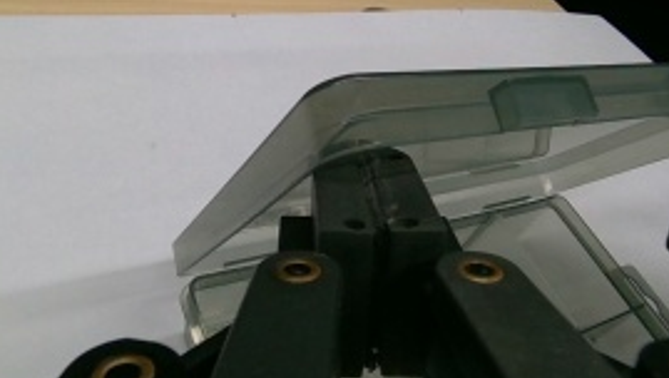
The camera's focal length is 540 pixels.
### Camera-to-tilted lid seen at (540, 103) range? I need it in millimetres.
102

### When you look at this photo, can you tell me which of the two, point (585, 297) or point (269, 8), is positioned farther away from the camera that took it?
point (269, 8)

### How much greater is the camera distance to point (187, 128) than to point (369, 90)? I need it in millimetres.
200

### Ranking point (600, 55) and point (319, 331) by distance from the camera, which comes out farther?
point (600, 55)

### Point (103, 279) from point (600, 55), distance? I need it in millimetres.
463

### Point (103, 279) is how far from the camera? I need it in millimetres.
220

